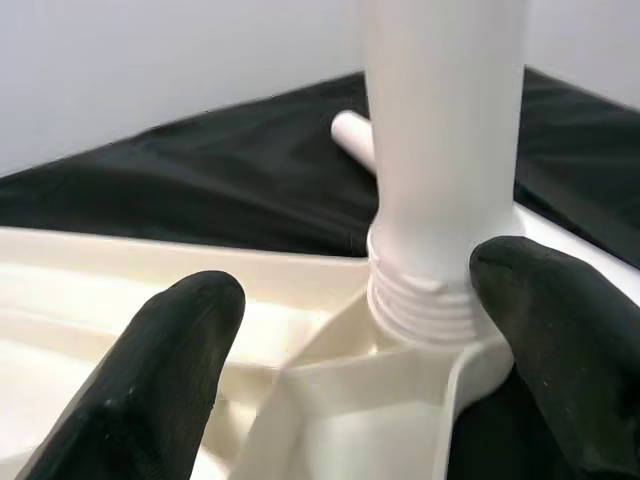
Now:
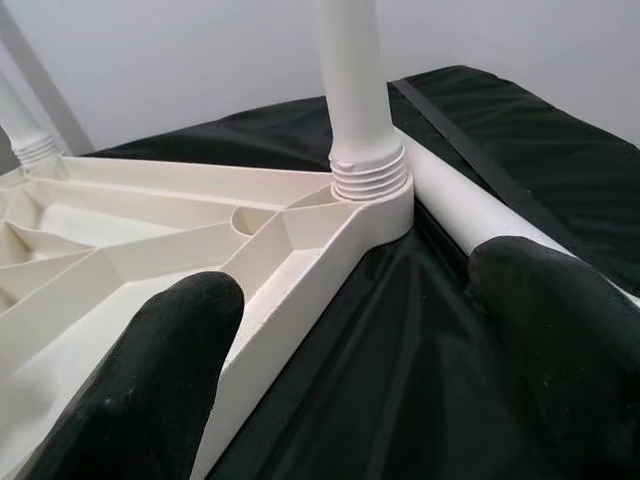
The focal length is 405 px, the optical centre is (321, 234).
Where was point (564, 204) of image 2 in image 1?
out of view
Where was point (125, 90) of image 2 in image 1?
out of view
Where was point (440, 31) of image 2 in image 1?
out of view
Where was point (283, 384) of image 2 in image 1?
out of view
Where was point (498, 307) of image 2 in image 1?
on the gripper
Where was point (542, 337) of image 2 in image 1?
on the gripper
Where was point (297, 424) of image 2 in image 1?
out of view
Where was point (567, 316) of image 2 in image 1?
on the gripper
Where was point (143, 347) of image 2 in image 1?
on the gripper
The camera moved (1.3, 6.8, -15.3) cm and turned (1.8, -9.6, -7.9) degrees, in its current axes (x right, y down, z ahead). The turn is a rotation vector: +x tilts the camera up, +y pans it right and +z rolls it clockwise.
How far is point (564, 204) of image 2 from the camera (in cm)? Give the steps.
Same point in image 1: out of view, so can't triangulate
Estimated depth ≈ 24.6 cm
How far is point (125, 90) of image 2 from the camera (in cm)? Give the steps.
Same point in image 1: out of view, so can't triangulate
Estimated depth ≈ 53.5 cm
